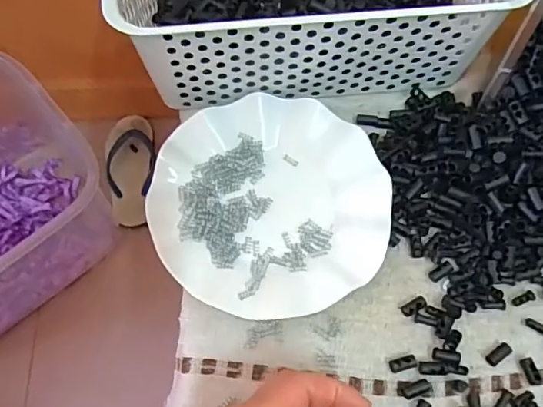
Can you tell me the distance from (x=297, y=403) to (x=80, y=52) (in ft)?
2.84

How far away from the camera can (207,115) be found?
1.339 feet

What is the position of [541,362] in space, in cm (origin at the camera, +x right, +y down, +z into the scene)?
(19.5, 11.5, 34.8)

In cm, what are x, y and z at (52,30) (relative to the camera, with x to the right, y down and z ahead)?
(-40.1, -31.8, 88.5)

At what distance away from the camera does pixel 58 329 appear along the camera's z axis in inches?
32.78

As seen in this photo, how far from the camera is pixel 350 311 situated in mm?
362

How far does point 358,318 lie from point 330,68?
0.20 meters

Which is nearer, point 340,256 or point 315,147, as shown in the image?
point 340,256

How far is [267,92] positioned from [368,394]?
9.93 inches

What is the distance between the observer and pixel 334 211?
0.39 metres

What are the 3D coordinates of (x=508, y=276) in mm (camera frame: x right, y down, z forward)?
(179, 55, 365)

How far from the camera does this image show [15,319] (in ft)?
2.65

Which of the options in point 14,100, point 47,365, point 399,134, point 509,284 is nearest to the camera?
point 509,284

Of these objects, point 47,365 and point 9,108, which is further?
point 9,108

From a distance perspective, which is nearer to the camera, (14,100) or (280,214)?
(280,214)

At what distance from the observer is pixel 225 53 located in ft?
1.18

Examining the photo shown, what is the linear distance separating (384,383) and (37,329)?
2.230 feet

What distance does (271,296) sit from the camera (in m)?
0.35

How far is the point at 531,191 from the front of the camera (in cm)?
36.8

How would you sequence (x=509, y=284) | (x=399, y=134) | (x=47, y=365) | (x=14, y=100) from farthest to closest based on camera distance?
(x=14, y=100) > (x=47, y=365) > (x=399, y=134) > (x=509, y=284)

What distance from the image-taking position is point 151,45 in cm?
34.5

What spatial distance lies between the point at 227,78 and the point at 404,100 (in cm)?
15.9

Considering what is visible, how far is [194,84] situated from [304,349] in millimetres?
225
